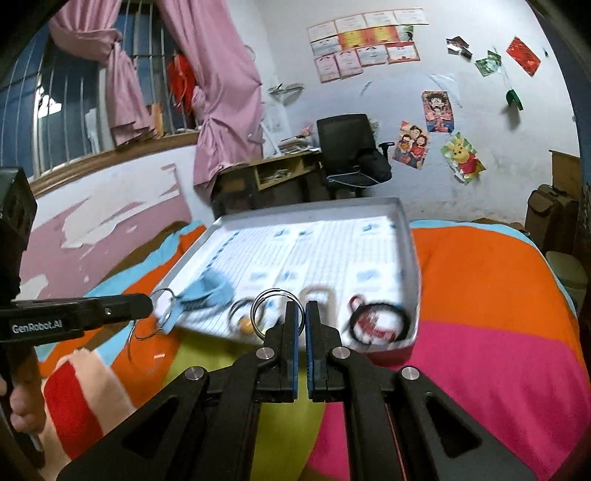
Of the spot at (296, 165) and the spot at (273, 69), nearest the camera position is the spot at (296, 165).
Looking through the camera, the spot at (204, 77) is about 109.0 cm away.
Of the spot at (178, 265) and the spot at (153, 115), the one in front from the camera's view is the spot at (178, 265).
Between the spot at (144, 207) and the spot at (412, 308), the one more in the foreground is the spot at (412, 308).
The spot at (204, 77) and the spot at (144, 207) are 95.9 cm apart.
